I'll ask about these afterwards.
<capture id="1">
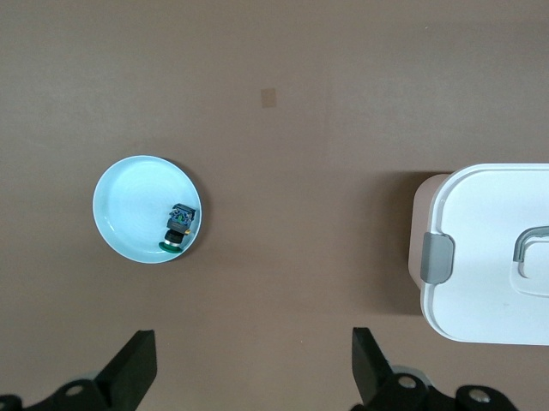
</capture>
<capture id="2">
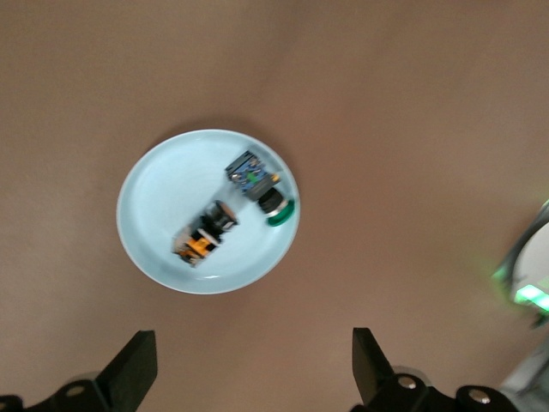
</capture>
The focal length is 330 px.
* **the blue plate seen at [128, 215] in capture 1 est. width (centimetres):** 18.9
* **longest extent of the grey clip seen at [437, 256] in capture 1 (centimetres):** 6.6
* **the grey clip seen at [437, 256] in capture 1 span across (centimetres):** 3.7
